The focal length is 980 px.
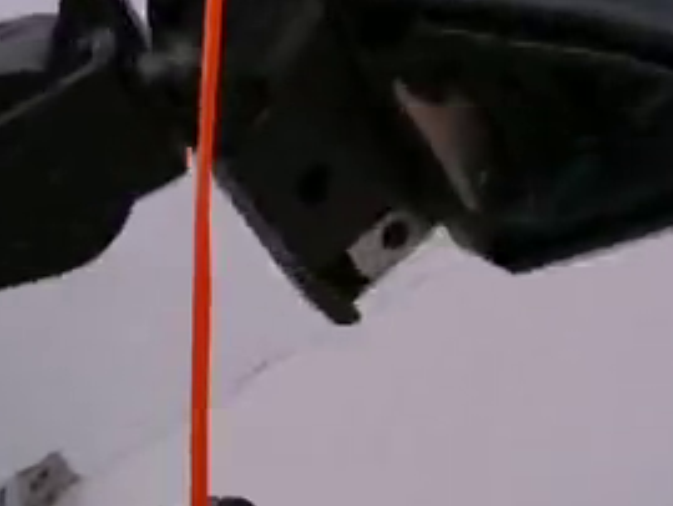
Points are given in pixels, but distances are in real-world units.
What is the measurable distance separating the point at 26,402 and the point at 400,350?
1.090ft

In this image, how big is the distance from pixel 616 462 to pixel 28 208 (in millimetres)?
499

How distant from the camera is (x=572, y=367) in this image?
2.400 feet

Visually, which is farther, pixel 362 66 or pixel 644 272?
pixel 644 272

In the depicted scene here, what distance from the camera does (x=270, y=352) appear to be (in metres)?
0.900

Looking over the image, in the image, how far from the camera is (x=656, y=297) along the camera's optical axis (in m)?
0.752

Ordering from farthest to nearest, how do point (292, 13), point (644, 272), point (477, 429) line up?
1. point (644, 272)
2. point (477, 429)
3. point (292, 13)

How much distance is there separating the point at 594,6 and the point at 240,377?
79.8 centimetres

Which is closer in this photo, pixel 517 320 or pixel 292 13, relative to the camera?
pixel 292 13

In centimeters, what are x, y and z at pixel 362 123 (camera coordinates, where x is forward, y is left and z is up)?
(16.9, -0.4, 2.2)

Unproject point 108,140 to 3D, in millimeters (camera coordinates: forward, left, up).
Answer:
(232, 55, 27)

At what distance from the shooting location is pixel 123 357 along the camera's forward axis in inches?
34.00

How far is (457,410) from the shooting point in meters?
0.746

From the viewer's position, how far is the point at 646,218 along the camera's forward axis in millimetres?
148

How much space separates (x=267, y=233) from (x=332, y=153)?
0.73 inches

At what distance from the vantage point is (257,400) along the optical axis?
87.1 centimetres

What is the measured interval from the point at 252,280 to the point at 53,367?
0.634ft

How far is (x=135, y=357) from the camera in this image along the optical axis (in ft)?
2.843

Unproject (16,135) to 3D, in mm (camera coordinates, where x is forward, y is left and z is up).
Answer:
(226, 77, 28)

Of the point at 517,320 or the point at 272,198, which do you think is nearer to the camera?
the point at 272,198

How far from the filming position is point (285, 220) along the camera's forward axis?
0.172m

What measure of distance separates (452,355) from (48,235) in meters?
0.589

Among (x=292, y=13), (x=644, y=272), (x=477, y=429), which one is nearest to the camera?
(x=292, y=13)
